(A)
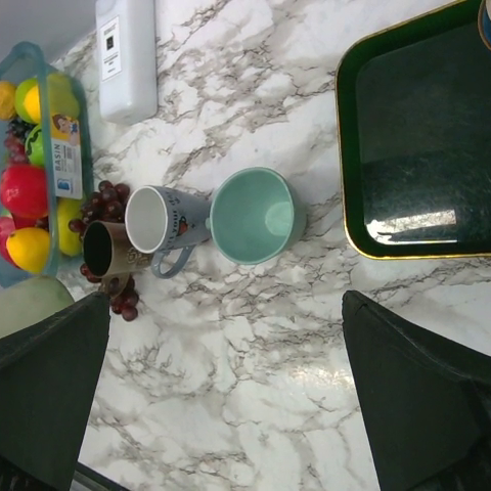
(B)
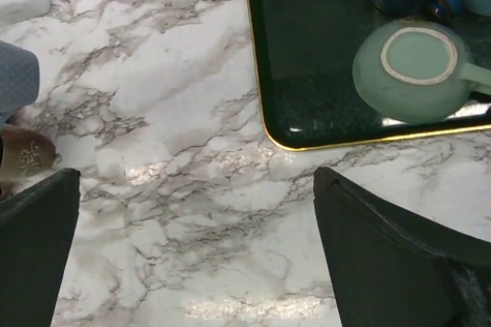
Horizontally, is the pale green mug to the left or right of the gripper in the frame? Right
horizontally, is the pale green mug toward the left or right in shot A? Left
